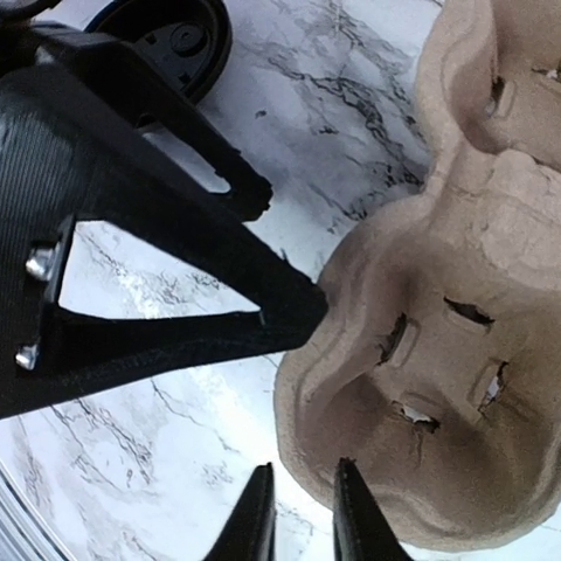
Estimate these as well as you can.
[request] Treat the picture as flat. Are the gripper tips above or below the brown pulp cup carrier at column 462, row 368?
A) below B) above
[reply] A
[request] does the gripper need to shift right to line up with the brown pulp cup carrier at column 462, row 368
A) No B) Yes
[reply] B
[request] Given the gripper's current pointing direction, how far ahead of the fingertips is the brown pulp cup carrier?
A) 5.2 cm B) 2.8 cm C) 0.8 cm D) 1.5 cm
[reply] A
